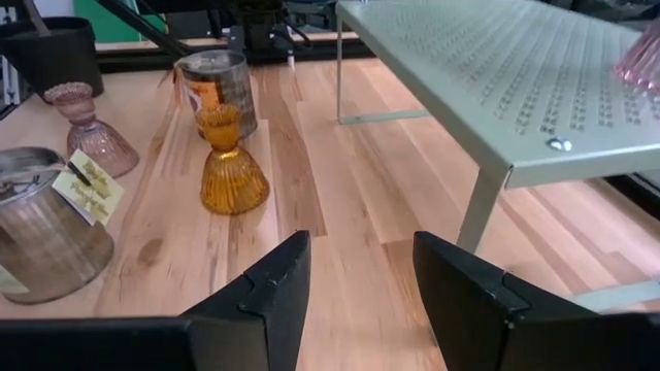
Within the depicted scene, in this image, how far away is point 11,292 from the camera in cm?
23.7

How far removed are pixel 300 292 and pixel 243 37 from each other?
2.306 feet

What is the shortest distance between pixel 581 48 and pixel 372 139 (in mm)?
235

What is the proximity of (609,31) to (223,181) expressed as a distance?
367 millimetres

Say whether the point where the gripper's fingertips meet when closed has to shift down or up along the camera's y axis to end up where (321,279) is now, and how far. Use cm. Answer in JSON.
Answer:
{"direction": "down", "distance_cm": 5.5}

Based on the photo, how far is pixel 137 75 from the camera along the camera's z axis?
0.591m

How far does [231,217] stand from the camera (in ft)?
1.059

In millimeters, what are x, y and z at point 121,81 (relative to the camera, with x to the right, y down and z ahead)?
(-373, -183, 571)

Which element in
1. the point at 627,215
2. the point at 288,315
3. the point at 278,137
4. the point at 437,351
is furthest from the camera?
the point at 278,137

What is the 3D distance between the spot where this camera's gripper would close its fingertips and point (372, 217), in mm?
218

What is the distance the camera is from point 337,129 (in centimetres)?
45.6

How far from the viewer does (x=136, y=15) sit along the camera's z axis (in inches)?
22.34

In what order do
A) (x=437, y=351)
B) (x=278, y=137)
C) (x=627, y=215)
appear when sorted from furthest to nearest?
(x=278, y=137) → (x=627, y=215) → (x=437, y=351)

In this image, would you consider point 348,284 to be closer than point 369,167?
Yes

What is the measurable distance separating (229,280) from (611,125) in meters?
0.265

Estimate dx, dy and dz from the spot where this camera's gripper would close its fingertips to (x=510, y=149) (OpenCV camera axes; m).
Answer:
(0.062, -0.035, 0.030)

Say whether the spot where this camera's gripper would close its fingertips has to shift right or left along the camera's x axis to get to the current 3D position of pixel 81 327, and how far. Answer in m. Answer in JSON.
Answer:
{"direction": "left", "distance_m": 0.037}

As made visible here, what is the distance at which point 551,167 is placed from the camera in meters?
0.136

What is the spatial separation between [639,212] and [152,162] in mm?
528

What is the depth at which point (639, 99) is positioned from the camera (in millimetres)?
181

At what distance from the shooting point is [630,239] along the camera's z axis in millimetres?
308

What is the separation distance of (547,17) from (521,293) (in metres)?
0.369

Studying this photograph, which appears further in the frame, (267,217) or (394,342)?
(267,217)

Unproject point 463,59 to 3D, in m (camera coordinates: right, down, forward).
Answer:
(0.086, -0.088, 0.229)

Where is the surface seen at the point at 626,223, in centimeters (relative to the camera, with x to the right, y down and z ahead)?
(28.2, 3.4, 32.4)

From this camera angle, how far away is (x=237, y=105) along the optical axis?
1.329ft

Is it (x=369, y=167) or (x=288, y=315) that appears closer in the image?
(x=288, y=315)
